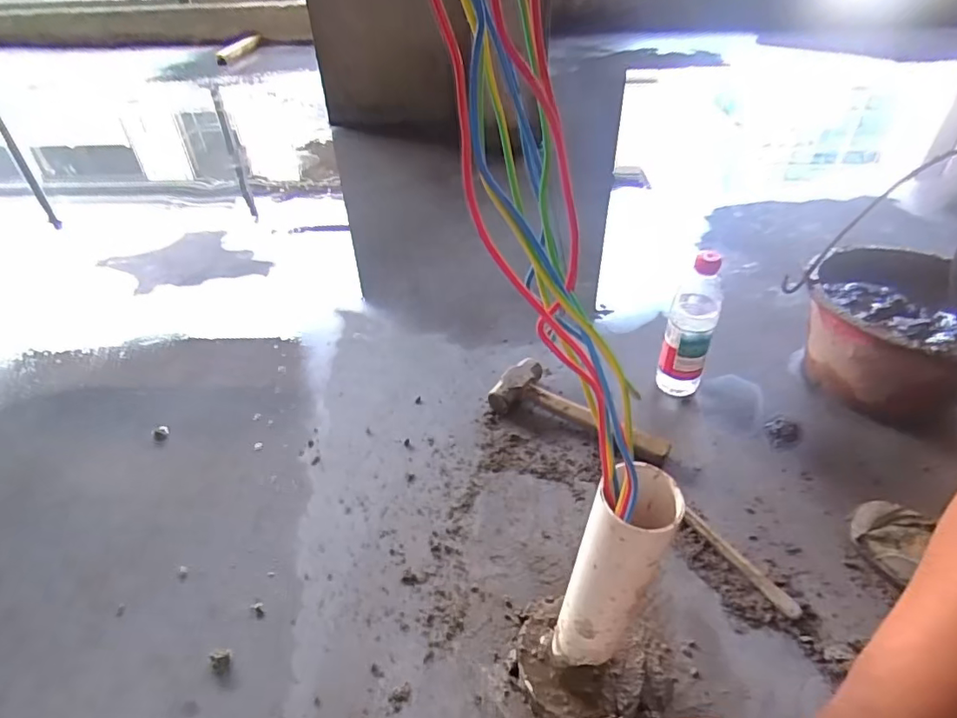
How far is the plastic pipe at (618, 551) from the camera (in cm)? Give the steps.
Edges: (651, 464), (584, 665)
Real size parallel to the image plane ≈ 15.2 cm
Size in pixels = sqrt((651 - 584)^2 + (665 - 464)^2) = 212 px
Focal length ≈ 540 px
Depth = focal length * real size / size in pixels = 540 * 15.2 / 212 = 38.7 cm
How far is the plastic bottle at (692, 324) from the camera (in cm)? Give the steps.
Edges: (712, 250), (670, 396)
Real size parallel to the image plane ≈ 21.6 cm
Size in pixels = sqrt((712 - 670)^2 + (396 - 250)^2) = 152 px
Depth = focal length * real size / size in pixels = 540 * 21.6 / 152 = 76.7 cm
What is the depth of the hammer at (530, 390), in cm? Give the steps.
Edges: (490, 388), (671, 447)
Real size parallel to the image plane ≈ 26.8 cm
Size in pixels = sqrt((671 - 490)^2 + (447 - 388)^2) = 190 px
Depth = focal length * real size / size in pixels = 540 * 26.8 / 190 = 76.2 cm
